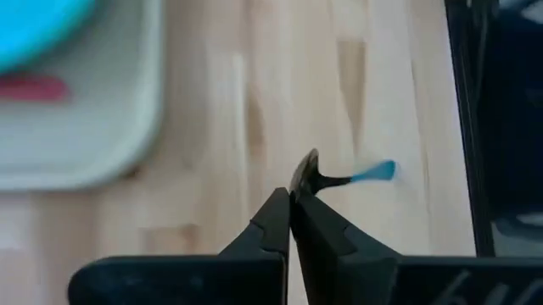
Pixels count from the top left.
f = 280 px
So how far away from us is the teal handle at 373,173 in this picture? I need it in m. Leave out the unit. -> 0.266
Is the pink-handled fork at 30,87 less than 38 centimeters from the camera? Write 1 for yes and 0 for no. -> 1
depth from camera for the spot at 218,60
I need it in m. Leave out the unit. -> 0.248
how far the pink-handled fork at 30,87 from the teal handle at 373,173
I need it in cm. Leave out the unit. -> 30.3
